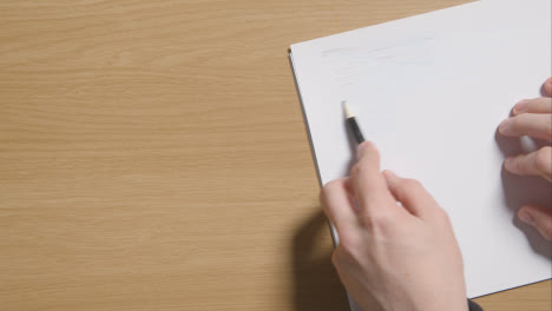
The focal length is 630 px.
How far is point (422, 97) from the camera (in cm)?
49.5
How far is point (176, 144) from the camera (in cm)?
49.7
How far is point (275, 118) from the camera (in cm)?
49.7
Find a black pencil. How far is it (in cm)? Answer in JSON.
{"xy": [353, 124], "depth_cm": 48.4}
